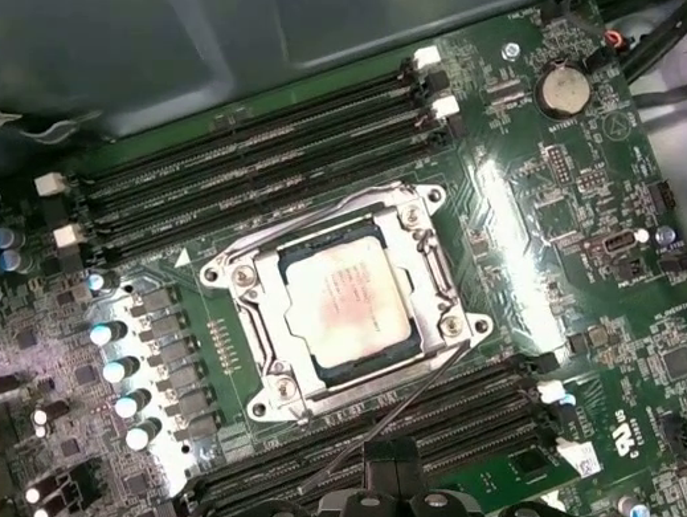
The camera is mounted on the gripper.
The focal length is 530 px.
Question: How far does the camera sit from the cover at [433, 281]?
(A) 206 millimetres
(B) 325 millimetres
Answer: (A)

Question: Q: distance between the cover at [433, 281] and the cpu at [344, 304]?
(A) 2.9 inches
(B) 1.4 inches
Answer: (B)

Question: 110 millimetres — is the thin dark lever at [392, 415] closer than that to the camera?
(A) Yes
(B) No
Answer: (B)

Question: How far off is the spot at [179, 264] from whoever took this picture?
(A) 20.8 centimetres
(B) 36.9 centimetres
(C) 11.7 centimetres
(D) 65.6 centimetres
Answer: (A)

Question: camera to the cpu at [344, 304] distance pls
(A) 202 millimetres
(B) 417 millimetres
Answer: (A)

